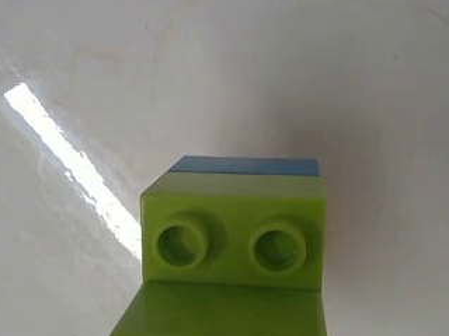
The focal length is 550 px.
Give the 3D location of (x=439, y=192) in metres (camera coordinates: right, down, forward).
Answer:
(0.063, 0.007, 0.161)

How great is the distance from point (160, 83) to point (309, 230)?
8.9cm

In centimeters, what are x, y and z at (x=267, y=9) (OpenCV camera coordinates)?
(1.2, -4.4, 15.7)

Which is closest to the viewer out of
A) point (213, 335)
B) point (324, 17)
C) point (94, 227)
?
point (213, 335)

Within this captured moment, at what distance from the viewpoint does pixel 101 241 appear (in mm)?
179

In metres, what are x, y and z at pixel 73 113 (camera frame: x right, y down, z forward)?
(-0.047, -0.017, 0.171)

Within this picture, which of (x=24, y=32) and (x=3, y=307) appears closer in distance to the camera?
(x=24, y=32)

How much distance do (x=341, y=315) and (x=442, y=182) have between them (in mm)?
52

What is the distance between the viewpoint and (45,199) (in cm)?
17.8

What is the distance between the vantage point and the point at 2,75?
0.171 m

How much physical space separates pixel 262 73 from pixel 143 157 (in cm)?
4.4

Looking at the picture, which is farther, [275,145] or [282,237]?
[275,145]

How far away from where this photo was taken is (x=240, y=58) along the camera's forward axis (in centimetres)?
16.1

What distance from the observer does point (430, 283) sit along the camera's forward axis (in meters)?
0.168

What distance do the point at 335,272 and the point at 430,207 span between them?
3.4 cm

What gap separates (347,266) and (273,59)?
0.067 m

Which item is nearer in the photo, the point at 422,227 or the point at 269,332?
the point at 269,332

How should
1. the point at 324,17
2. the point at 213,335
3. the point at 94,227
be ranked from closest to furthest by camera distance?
the point at 213,335, the point at 324,17, the point at 94,227

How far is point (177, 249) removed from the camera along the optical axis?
9.4 centimetres

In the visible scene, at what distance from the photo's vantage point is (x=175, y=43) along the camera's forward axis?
0.162m

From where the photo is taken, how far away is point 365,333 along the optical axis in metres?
0.174

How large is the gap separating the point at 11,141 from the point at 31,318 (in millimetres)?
63

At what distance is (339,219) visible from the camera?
0.167 metres
